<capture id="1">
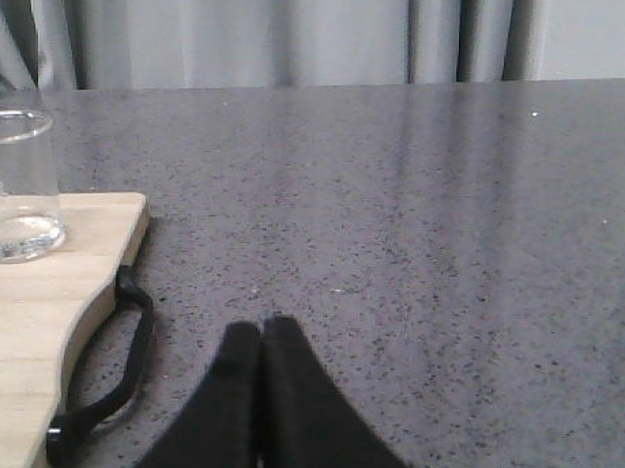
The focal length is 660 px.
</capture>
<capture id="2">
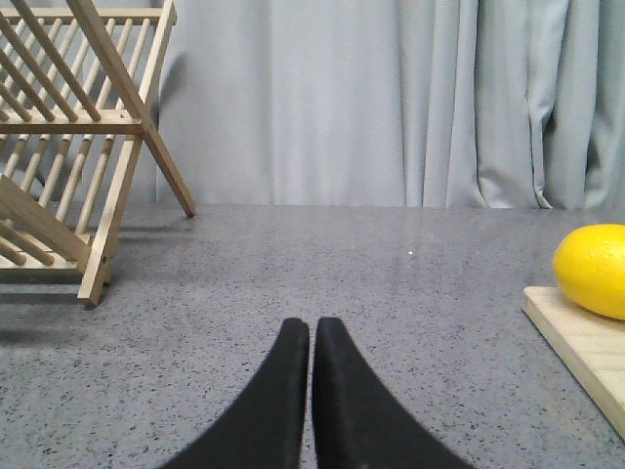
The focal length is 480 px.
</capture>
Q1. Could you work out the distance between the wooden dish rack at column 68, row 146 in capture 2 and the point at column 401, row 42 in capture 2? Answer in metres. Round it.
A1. Around 0.44 m.

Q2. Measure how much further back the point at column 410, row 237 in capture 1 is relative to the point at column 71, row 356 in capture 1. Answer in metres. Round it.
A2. About 0.12 m further away.

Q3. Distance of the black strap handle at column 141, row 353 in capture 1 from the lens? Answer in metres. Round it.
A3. Looks like 0.26 m.

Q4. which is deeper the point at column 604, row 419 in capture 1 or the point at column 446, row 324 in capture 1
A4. the point at column 446, row 324 in capture 1

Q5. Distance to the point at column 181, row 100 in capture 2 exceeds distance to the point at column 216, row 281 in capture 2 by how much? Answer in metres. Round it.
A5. Close to 0.23 m.

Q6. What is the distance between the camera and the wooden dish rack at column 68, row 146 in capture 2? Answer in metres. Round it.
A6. I'd estimate 0.49 m.

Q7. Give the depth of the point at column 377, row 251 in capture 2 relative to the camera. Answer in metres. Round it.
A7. Depth: 0.52 m.

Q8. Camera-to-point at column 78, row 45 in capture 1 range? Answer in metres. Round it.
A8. Approximately 0.67 m.

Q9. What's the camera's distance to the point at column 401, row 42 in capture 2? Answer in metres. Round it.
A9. 0.67 m or so.

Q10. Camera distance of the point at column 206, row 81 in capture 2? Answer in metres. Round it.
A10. Around 0.67 m.

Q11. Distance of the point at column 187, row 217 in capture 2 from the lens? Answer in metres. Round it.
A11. That's 0.65 m.

